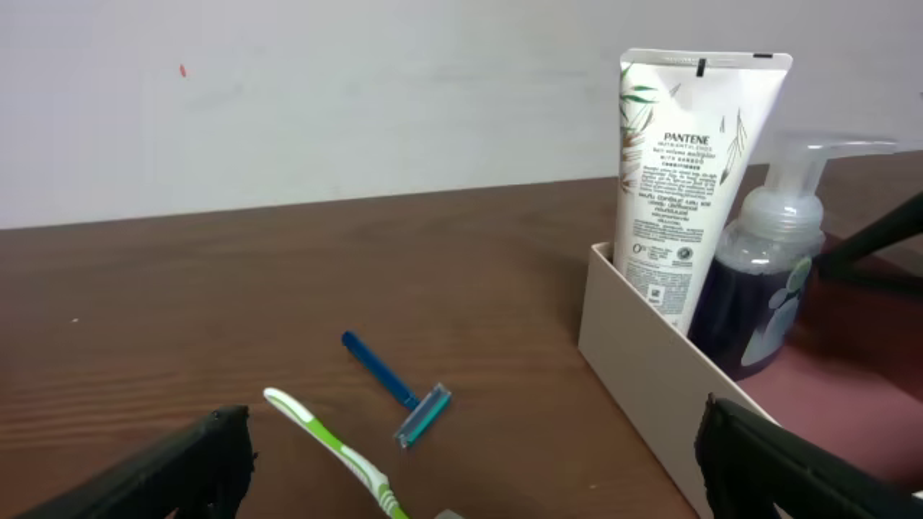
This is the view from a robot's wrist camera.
1. The gripper needs to line up with the white Pantene tube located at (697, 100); what side-to-side move does that take?
Right 11.5 cm.
2. How far left or right should I steer the arm to line up with the toothbrush located at (283, 402)?
Left 12.0 cm.
3. What is the up/down distance the TCP must travel in the tool frame to align with the white Pantene tube?
Up 4.2 cm.
